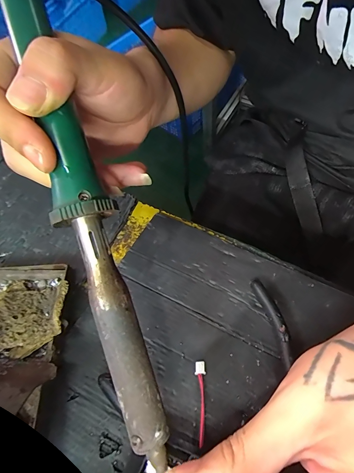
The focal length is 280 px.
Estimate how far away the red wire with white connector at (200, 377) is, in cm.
18.5
